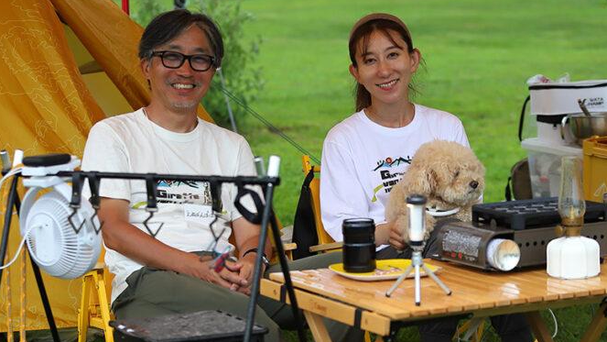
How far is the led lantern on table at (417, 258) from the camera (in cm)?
308.2
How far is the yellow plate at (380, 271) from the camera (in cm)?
339.7
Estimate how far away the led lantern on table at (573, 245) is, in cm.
326.8
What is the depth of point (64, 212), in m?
3.047
